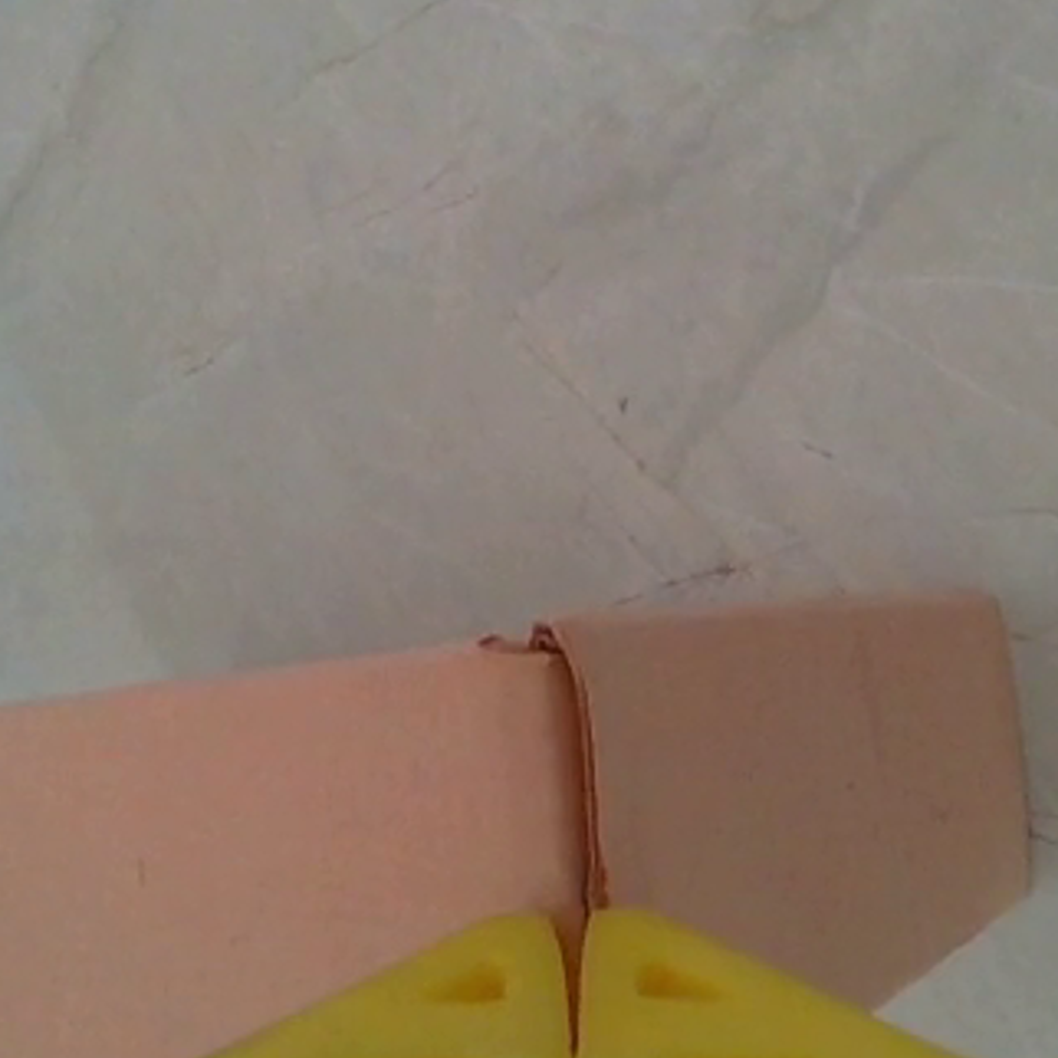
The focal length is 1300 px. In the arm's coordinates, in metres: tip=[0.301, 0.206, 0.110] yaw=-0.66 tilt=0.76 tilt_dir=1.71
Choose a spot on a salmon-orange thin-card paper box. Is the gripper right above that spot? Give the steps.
Salmon-orange thin-card paper box: pixel (24, 905)
Where the gripper would land: (740, 903)
Error right in the image ≈ -0.068 m
Error up in the image ≈ -0.004 m
Image right, in the arm's axes = (cos(yaw), sin(yaw)) = (cos(-0.66), sin(-0.66)) = (0.790, -0.613)
Image up, in the arm's axes = (-sin(yaw), cos(yaw)) = (0.613, 0.790)
Move = error right · image right + error up · image up = -0.068 · (0.790, -0.613) + (-0.004) · (0.613, 0.790) = (-0.056, 0.039) m
New position = tip + move = (0.301, 0.206) + (-0.056, 0.039) = (0.245, 0.245) m
Length of the move = √((-0.056)² + 0.039²) = 0.068 m
Lined up (within 0.02 m)? 0.068 ≥ 0.02, so no
